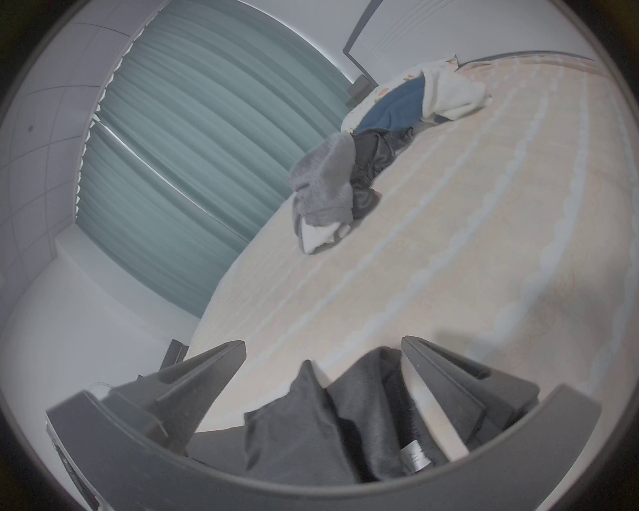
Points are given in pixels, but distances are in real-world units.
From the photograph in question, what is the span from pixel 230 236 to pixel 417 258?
1.76 metres

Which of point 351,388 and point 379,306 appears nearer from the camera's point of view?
point 351,388

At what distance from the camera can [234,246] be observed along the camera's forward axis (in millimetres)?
1665

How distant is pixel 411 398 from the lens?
9.2 centimetres

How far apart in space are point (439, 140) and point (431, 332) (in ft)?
1.04

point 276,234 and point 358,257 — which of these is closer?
point 358,257

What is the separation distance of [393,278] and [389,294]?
0.02 m

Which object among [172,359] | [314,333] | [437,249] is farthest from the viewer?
[172,359]

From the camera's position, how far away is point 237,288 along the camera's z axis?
0.68m

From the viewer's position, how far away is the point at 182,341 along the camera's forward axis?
71.37 inches

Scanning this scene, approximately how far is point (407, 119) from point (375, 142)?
0.298 ft

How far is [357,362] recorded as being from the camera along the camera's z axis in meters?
0.13

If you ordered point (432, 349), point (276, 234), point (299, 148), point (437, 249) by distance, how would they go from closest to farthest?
point (432, 349) → point (437, 249) → point (276, 234) → point (299, 148)

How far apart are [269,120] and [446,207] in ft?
5.03

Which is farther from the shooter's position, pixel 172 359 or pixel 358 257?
pixel 172 359

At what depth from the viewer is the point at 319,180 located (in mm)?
259

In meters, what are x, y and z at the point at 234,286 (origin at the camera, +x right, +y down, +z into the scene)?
(-0.403, 0.147, 0.766)

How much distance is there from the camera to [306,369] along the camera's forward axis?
0.17m

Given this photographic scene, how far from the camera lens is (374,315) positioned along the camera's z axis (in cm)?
16.0

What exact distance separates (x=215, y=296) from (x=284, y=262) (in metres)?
1.00

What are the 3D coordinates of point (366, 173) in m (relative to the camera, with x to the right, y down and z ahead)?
(0.099, -0.171, 0.329)

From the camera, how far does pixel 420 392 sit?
0.296ft

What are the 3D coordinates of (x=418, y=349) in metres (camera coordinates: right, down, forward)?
(0.050, 0.047, 0.072)
